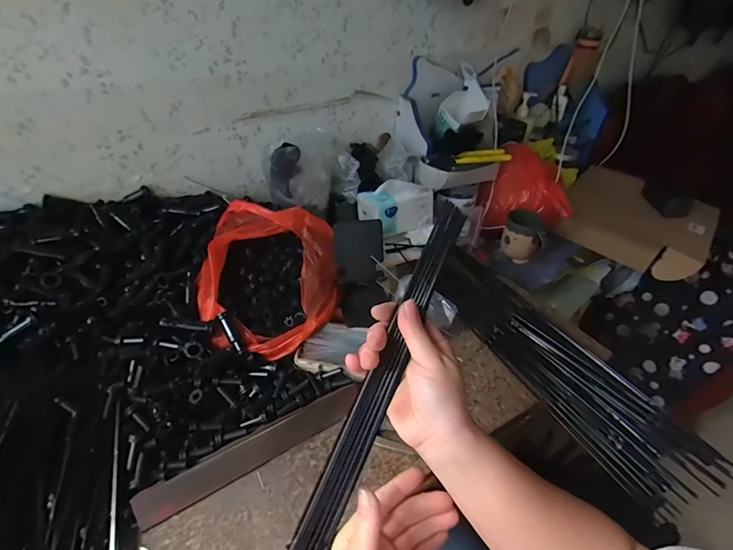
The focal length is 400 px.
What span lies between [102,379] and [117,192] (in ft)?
1.288

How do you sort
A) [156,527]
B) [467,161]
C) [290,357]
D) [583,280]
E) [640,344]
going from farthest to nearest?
[640,344]
[583,280]
[467,161]
[290,357]
[156,527]

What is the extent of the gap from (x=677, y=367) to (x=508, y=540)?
1190 millimetres

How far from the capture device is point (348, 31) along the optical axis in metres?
0.799

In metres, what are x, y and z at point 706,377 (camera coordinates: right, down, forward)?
(0.981, 0.297, 1.144)

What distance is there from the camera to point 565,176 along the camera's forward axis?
3.536 ft

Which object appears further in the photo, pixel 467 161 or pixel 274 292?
pixel 467 161

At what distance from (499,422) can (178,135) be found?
73.6cm

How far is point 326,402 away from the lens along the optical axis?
1.783ft

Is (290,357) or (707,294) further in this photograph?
(707,294)

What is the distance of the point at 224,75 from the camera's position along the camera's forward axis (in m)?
0.732

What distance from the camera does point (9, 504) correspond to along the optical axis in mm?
380

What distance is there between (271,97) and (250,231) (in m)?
0.316

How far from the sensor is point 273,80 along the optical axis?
0.780 metres

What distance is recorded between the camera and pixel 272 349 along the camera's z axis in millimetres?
564

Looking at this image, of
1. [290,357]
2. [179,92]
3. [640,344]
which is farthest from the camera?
[640,344]

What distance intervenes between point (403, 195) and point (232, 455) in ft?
1.905

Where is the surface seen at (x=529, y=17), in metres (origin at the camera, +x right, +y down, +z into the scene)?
(0.419, -0.664, 1.020)

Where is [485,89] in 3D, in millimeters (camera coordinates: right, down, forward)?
(267, -417, 892)

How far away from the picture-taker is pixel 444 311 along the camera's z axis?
2.178ft

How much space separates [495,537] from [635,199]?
3.584ft

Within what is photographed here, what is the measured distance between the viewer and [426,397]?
0.295 meters

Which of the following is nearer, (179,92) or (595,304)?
(179,92)
